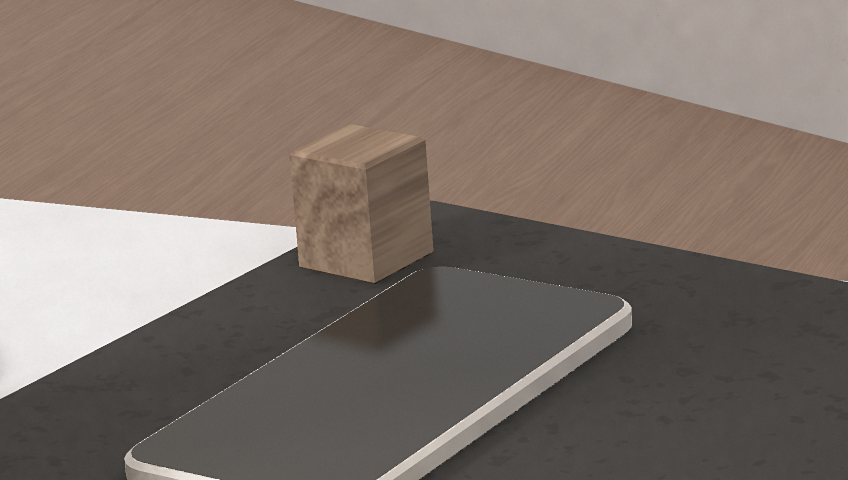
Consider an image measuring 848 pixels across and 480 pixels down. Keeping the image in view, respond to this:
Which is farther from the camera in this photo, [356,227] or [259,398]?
[356,227]

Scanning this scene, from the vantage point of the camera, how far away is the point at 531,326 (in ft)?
3.162

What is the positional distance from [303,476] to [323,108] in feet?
10.839

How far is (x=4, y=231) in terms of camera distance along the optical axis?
3.592 feet

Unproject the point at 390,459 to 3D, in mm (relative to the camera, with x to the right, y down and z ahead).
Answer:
(-9, 58, 884)

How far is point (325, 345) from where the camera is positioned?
0.961m

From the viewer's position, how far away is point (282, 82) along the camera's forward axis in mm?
4282

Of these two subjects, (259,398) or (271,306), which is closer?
(259,398)

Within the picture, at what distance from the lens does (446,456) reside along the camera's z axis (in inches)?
35.34

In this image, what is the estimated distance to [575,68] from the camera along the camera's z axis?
423.5 cm

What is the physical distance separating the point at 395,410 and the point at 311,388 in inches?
1.19

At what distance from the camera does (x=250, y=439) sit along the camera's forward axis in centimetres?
90.3

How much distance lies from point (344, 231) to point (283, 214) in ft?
9.199

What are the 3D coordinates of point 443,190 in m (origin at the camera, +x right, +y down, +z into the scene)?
(0.023, -0.057, 3.863)

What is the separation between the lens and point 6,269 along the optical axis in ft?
3.484

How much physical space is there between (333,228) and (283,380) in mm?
98
